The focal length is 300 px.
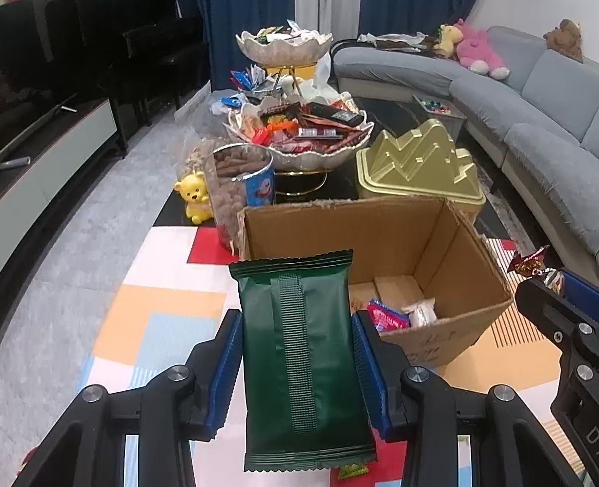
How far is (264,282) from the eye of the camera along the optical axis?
0.122 metres

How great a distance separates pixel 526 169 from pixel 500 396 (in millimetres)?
1271

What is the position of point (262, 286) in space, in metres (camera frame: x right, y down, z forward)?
(-0.015, 0.018, 0.122)

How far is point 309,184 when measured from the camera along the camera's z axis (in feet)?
1.887

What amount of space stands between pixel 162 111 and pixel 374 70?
1629 mm

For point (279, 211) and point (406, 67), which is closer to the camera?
point (279, 211)

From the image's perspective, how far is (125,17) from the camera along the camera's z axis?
1.327 metres

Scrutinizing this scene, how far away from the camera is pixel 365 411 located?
0.323ft

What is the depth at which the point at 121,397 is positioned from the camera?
67mm

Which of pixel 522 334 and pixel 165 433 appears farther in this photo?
pixel 522 334

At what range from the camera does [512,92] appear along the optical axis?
142.2 cm

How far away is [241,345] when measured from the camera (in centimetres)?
10.9

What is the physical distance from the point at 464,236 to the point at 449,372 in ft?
0.560

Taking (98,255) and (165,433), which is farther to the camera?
(98,255)

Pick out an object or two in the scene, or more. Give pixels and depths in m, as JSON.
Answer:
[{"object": "green snack packet", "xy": [300, 356], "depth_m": 0.109}, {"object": "patchwork mat", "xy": [164, 325], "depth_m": 0.364}]

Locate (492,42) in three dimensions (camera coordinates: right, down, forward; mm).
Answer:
(1619, -1668, 1693)

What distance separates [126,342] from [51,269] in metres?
0.989

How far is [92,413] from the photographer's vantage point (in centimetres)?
5.4
